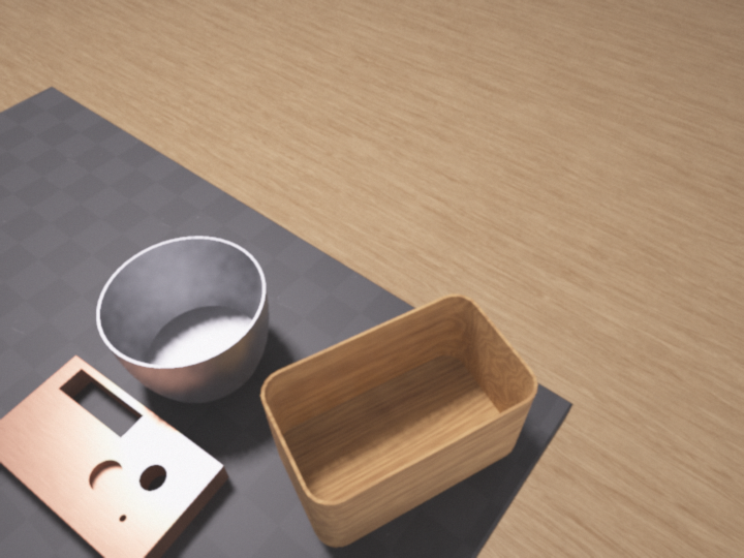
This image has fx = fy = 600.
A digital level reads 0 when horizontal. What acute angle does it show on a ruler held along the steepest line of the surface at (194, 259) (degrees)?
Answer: 85
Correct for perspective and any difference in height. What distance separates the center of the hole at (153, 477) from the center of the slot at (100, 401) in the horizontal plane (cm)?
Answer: 7.8
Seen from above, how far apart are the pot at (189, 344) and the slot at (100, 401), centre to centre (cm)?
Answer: 8.5
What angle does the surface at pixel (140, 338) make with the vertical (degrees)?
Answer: 18
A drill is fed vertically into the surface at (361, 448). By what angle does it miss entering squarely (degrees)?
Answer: 0
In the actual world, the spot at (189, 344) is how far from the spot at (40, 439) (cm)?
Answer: 12.5
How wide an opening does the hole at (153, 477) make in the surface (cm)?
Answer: 1.9
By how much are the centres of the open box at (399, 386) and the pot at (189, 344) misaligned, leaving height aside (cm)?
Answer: 17.4
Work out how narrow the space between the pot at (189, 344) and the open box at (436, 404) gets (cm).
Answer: 4.0
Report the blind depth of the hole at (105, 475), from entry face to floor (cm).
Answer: 0.8
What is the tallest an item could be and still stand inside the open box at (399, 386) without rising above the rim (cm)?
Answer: 7.9
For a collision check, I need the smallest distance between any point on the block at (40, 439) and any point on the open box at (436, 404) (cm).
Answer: 3.8
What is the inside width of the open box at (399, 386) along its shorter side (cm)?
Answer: 9.2
